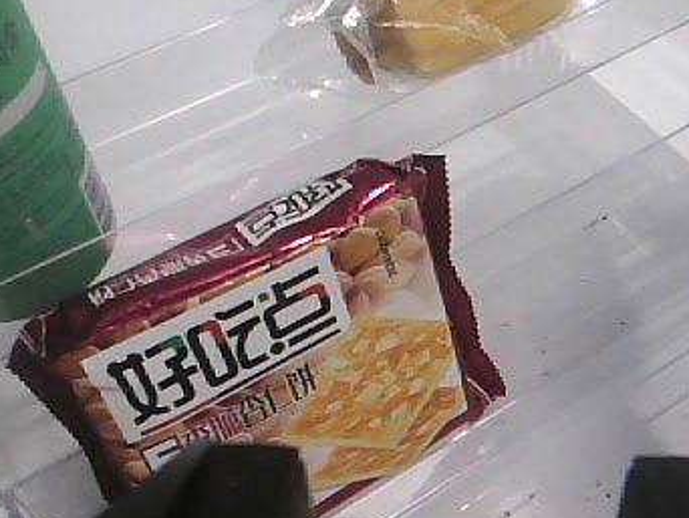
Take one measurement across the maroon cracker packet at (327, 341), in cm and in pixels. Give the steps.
Physical size ≈ 13.7 cm
Opposite edges: (89, 455), (458, 279)
Size in pixels = √((458 − 89)² + (455 − 279)²) = 409 px
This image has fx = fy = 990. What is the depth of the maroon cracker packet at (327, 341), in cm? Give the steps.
Depth = focal length × physical size / size in pixels = 990 × 13.7 / 409 = 33.2 cm
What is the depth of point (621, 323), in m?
0.447
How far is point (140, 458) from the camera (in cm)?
31.4
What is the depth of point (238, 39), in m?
0.574
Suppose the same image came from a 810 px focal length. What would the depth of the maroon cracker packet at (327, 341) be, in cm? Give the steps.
Depth = focal length × physical size / size in pixels = 810 × 13.7 / 409 = 27.1 cm
